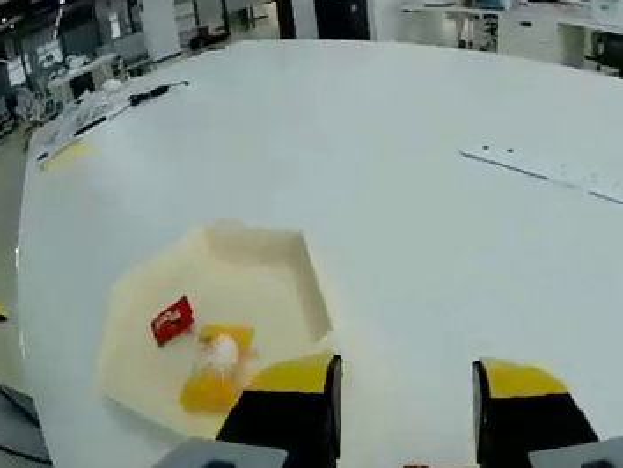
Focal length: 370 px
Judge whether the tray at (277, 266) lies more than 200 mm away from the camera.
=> yep
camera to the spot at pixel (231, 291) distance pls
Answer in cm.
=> around 32.8 cm
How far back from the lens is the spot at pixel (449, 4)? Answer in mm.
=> around 2146 mm
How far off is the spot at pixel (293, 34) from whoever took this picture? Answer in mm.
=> around 3382 mm
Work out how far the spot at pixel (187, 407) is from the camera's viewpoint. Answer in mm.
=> around 233 mm
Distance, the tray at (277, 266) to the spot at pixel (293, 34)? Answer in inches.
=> around 143.9 in
